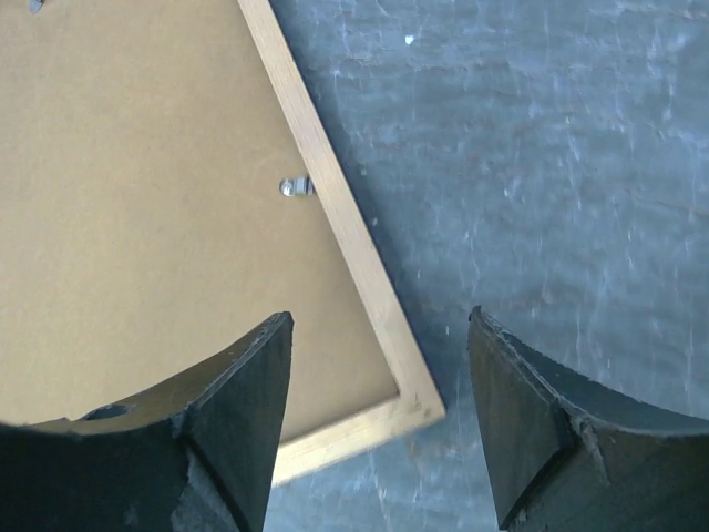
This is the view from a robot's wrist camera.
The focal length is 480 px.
[INFO] forward distance from the jaw tips along the gripper's pointing direction to the board at (117, 116): 15.0 cm
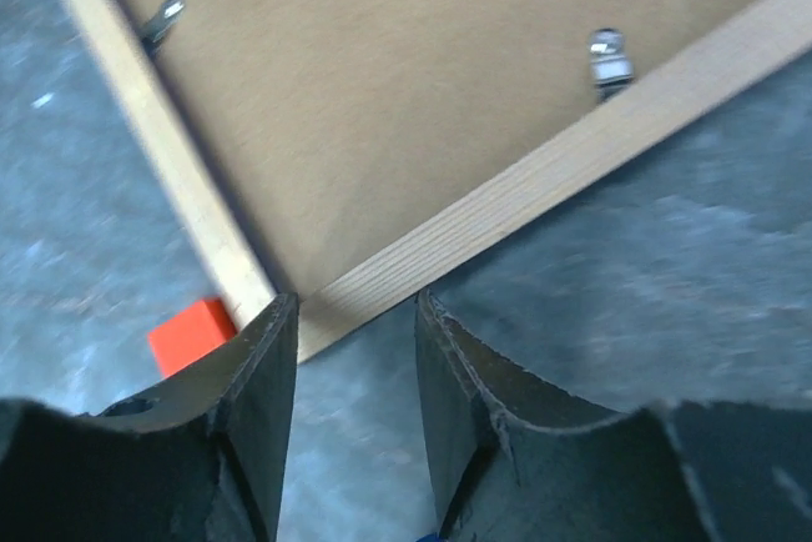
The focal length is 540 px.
[INFO] forward distance from the jaw tips along the gripper's pointing direction to the small metal clip at (611, 66): 4.6 cm
